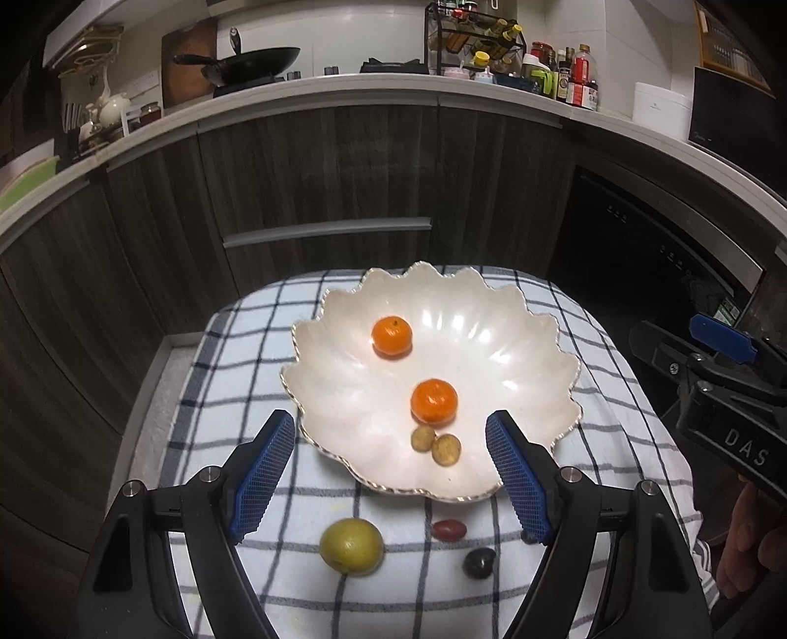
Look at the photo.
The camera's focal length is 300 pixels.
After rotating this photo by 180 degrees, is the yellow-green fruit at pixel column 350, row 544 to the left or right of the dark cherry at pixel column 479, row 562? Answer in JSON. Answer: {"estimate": "right"}
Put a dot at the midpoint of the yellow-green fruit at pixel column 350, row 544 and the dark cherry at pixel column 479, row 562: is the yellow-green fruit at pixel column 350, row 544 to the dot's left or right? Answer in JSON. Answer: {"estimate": "left"}
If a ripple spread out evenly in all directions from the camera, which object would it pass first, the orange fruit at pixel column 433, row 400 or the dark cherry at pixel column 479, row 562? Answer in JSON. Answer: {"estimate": "the dark cherry"}
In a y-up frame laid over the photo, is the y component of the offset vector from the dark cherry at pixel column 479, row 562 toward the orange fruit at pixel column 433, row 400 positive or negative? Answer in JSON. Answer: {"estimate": "positive"}
